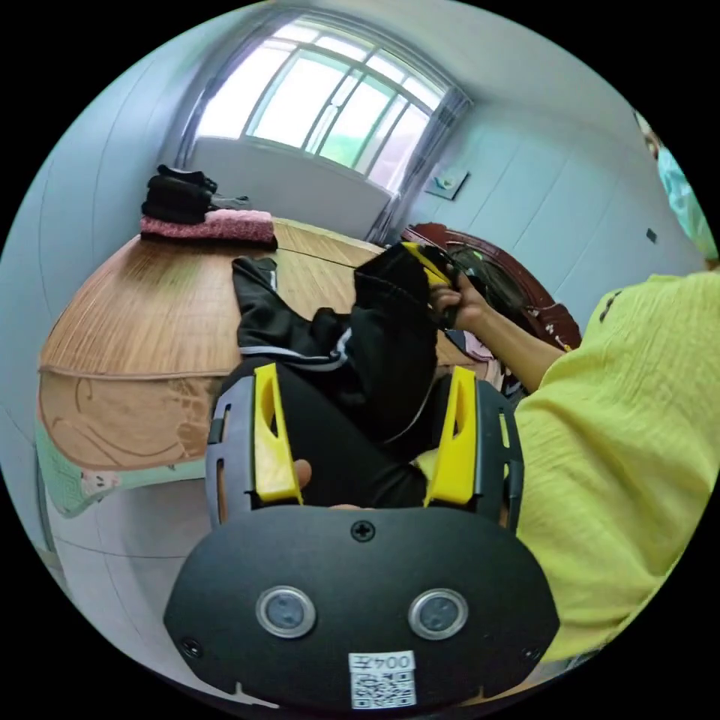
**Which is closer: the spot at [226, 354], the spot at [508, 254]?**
spot at [226, 354]

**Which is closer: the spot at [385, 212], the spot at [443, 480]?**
spot at [443, 480]

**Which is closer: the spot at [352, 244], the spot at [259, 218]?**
spot at [259, 218]

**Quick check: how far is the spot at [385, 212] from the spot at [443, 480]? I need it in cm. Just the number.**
335

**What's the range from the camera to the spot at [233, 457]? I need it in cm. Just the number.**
7

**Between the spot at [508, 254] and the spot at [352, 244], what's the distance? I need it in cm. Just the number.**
151

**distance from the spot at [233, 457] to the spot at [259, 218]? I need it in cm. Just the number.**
104

